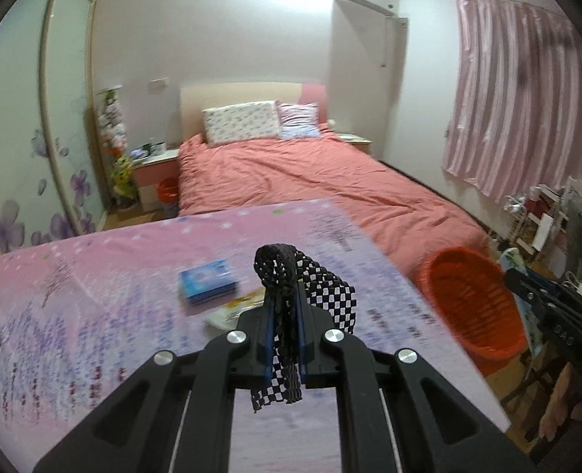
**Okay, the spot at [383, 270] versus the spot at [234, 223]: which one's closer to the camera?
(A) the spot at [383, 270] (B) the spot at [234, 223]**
(A) the spot at [383, 270]

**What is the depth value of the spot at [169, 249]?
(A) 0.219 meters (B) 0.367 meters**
(B) 0.367 meters

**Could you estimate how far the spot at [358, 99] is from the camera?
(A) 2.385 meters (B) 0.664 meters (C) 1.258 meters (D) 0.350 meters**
(A) 2.385 meters

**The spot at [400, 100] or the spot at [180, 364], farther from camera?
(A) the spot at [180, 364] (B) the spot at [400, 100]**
(B) the spot at [400, 100]

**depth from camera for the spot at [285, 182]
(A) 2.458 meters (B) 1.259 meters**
(B) 1.259 meters

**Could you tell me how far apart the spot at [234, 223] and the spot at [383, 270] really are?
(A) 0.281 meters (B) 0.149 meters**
(A) 0.281 meters

